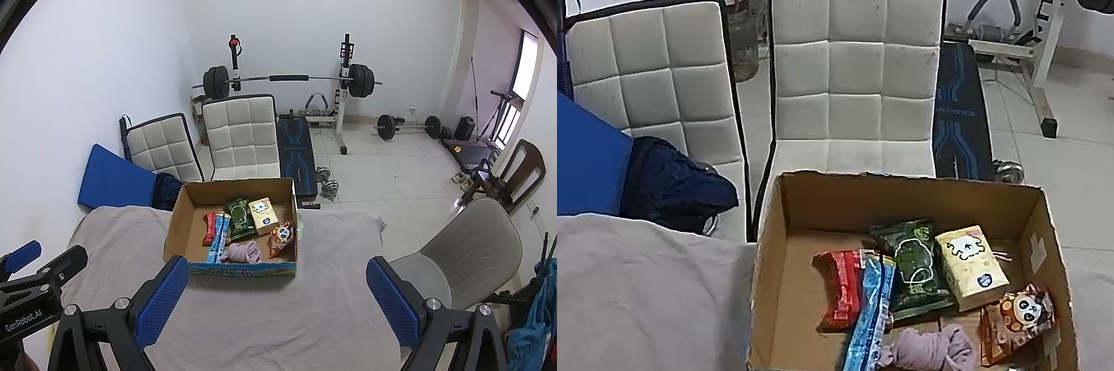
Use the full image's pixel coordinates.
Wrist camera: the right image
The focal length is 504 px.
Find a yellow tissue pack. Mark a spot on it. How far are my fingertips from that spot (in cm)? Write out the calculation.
Where the fingertips would meet: pixel (838, 354), depth ≈ 13.1 cm
Yellow tissue pack: pixel (973, 268), depth ≈ 58.0 cm
Forward = object depth - fingertip depth = 58.0 - 13.1 = 44.9 cm
Right of the fingertips ≈ 15.8 cm
Down from the fingertips ≈ 1.8 cm
Straight-line distance = √(forward² + right² + down²) = √(44.9² + 15.8² + 1.8²) = 47.6 cm
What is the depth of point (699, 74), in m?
1.032
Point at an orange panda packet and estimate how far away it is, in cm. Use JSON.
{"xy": [1020, 322], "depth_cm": 52.7}
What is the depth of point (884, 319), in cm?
56.0
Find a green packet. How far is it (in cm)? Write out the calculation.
Pixel: (913, 268)
Opposite edges: (900, 222), (926, 317)
Apparent size = √((926 - 900)² + (317 - 222)²) = 98 px
Physical size ≈ 12.4 cm
Distance from the camera = focal length × physical size / apparent size = 504 × 12.4 / 98 = 63.8 cm
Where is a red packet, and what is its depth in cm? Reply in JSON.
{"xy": [841, 288], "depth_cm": 57.9}
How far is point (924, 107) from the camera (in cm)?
118.0
